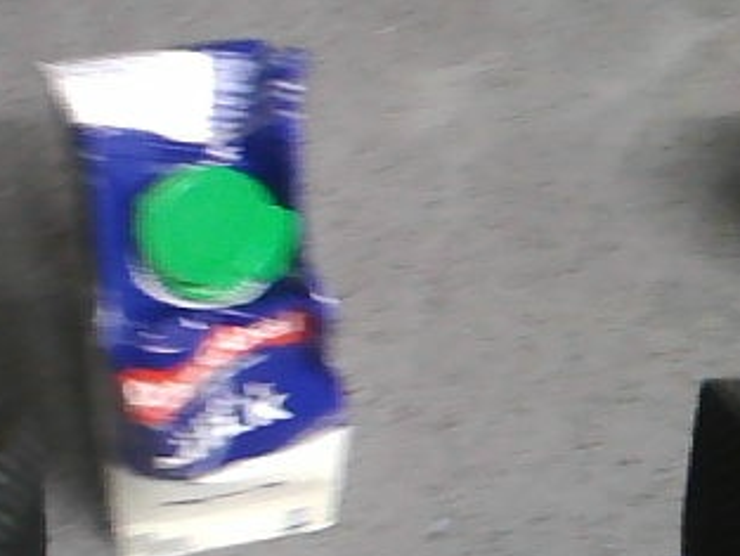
> Could you figure out which of pixel (528, 102) and pixel (738, 542) is farther away?
Pixel (528, 102)
> pixel (596, 533) or pixel (483, 60) nearer to camera
Pixel (596, 533)
> Which is at less depth: pixel (719, 403) or pixel (133, 114)?
Pixel (719, 403)
